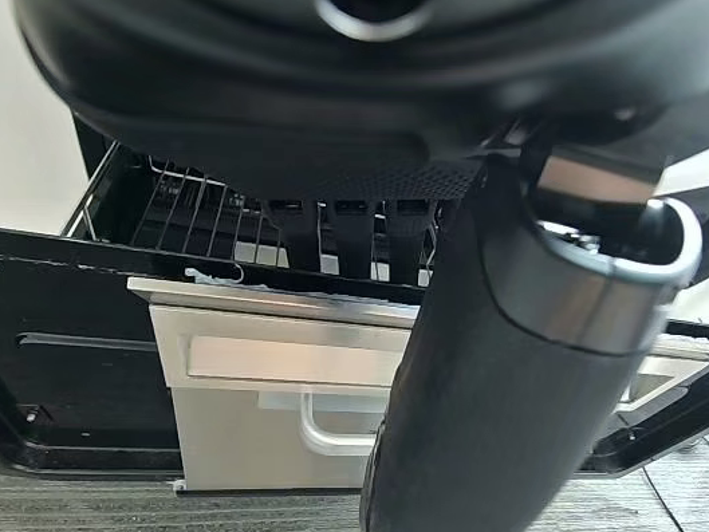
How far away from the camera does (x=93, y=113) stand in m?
0.07

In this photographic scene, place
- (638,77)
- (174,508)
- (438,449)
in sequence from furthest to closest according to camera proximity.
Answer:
1. (174,508)
2. (438,449)
3. (638,77)

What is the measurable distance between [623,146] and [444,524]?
0.268 ft

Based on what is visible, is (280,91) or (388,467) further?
(388,467)

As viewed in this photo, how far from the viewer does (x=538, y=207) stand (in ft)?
0.20

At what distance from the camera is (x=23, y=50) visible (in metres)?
0.39

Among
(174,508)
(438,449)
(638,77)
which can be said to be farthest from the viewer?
(174,508)

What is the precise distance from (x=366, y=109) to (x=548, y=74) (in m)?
0.03

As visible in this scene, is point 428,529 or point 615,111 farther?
point 428,529

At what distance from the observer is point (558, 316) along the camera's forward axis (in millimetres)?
58

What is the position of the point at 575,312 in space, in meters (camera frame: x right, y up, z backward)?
(0.033, -0.007, -0.057)

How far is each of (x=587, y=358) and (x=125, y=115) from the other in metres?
0.08

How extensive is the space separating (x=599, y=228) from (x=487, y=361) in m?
0.03

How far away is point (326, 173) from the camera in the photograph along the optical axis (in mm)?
77

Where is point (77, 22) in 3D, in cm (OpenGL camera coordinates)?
(-3.4, 3.0, -5.3)

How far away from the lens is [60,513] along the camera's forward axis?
56.2 cm

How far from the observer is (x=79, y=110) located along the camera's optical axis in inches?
2.66

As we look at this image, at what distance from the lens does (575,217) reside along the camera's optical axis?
0.201 feet

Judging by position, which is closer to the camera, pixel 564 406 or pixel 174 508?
pixel 564 406

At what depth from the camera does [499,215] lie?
0.06 meters

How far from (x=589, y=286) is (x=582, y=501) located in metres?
0.90

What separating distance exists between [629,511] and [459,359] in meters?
0.96

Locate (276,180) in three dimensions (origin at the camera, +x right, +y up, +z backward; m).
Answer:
(-0.015, 0.016, -0.080)
